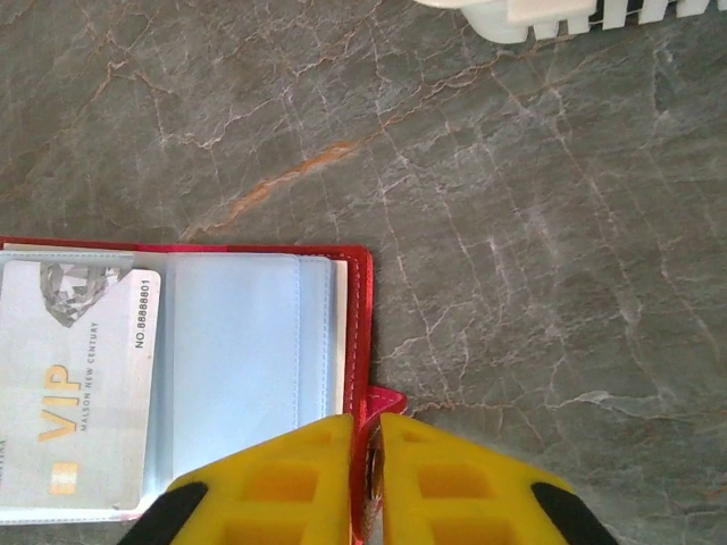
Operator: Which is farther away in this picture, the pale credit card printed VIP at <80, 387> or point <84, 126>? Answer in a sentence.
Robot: From the camera's viewpoint, the farther of the pale credit card printed VIP at <80, 387> and point <84, 126> is point <84, 126>.
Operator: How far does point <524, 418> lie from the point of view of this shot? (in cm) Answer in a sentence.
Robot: The distance from the camera to point <524, 418> is 11.3 cm.
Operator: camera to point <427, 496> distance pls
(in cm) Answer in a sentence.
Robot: From the viewpoint of this photo, point <427, 496> is 7.3 cm away.
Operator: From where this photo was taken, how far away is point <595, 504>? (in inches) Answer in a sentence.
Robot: Point <595, 504> has a depth from the camera of 4.1 in.
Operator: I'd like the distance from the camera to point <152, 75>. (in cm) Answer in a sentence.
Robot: The depth of point <152, 75> is 18.4 cm.
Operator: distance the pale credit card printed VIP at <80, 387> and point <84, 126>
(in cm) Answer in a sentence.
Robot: The vector from the pale credit card printed VIP at <80, 387> to point <84, 126> has a length of 12.3 cm.
